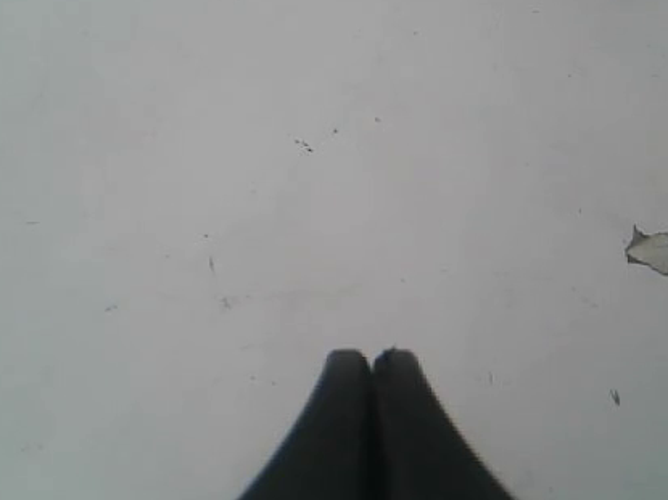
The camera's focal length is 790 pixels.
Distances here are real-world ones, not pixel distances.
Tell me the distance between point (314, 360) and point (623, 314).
11.0 centimeters
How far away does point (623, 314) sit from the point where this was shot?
27.4 centimeters
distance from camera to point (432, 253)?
28.0 centimeters
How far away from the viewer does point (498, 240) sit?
28.8 centimeters
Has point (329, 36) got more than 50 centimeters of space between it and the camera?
no
